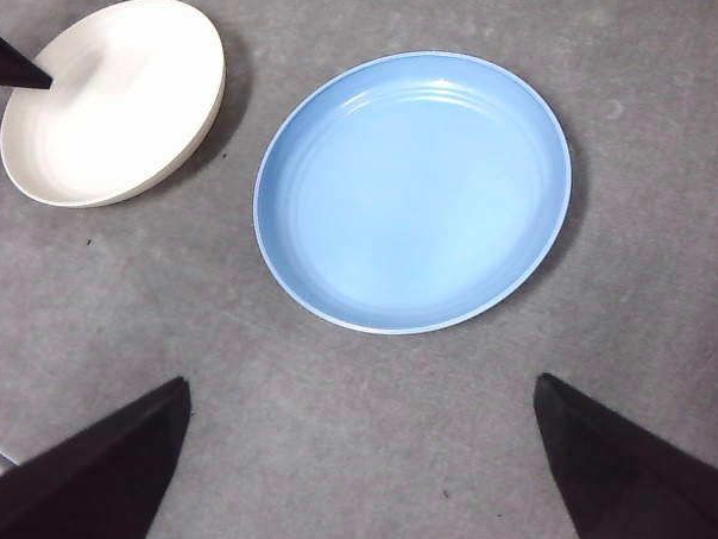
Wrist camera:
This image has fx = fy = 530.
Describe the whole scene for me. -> A light blue round plate and a white round plate sit on a grey surface, and both look empty of food. Dark gripper fingers reach in from the two lower corners, and the tip of another dark object hangs over the white plate at the upper left.
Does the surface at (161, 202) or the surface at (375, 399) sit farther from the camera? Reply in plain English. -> The farther one is the surface at (161, 202).
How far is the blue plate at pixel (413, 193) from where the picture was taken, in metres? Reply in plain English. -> It's 0.354 m away.
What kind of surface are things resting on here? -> They are resting on a flat, mottled grey surface.
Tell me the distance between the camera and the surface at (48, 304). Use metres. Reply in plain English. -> Roughly 0.399 m.
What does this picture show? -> It shows a blue plate and a white plate on a grey surface, seen from above between the dark fingers of a gripper.
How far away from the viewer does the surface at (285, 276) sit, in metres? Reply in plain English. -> 0.337 m, roughly.
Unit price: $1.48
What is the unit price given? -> $1.48
